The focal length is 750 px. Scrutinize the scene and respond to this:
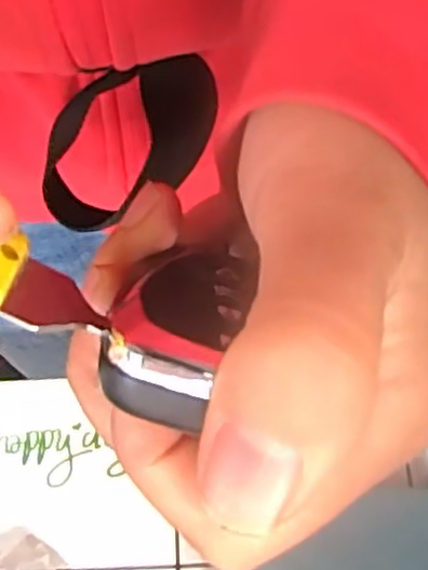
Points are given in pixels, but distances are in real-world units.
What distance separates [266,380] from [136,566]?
11.92 inches

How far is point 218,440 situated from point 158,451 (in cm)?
3.0

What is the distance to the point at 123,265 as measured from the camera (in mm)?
152

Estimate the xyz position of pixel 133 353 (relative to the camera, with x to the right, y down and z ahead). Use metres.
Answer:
(-0.012, 0.010, 0.108)

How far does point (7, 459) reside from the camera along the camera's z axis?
15.43 inches

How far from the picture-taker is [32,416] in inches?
15.81

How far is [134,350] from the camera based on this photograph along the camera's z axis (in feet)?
0.35

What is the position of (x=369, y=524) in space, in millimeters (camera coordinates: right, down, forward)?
(73, 113, 352)

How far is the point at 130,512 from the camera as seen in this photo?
0.38m

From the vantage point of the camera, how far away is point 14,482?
0.39 metres

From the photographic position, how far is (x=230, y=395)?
9.7cm

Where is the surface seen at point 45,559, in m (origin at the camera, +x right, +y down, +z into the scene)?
(-0.082, 0.134, 0.357)

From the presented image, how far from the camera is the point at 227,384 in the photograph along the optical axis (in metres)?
0.10

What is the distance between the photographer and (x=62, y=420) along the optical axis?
40.0cm
